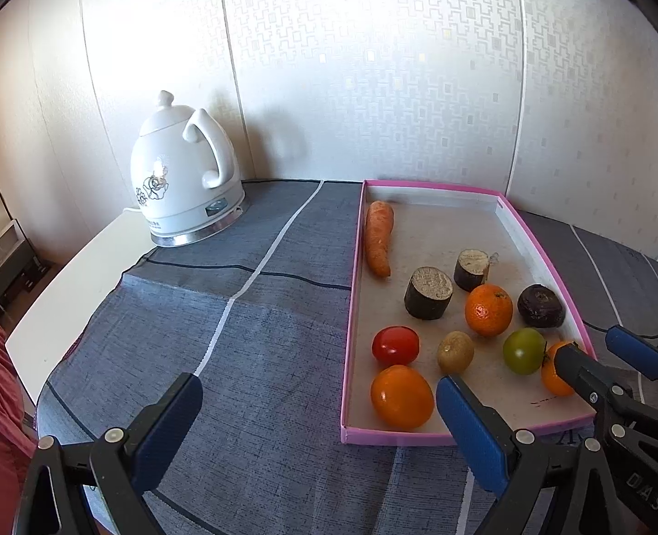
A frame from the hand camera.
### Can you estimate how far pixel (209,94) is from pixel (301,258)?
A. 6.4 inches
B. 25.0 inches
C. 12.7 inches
C.

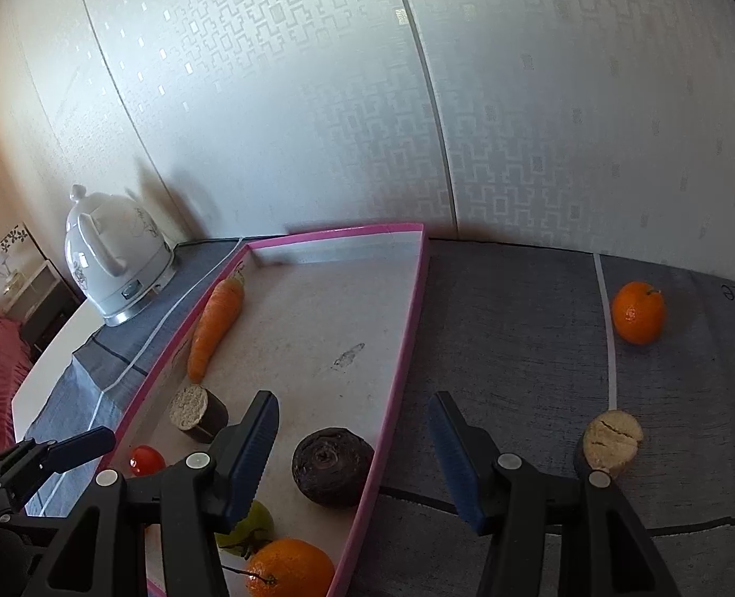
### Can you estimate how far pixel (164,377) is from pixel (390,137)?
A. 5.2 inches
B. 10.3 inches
B.

